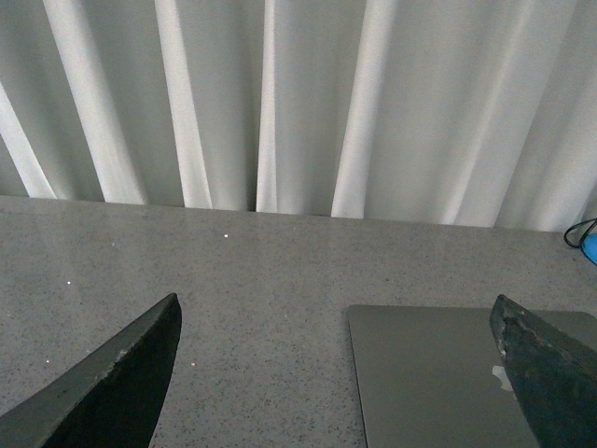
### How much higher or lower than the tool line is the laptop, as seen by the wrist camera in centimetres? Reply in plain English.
24.2 centimeters down in the wrist view.

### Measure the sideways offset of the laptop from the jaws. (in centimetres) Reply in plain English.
It's 12.3 centimeters to the right.

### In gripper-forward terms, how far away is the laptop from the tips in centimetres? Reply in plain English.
Approximately 15.7 centimeters.

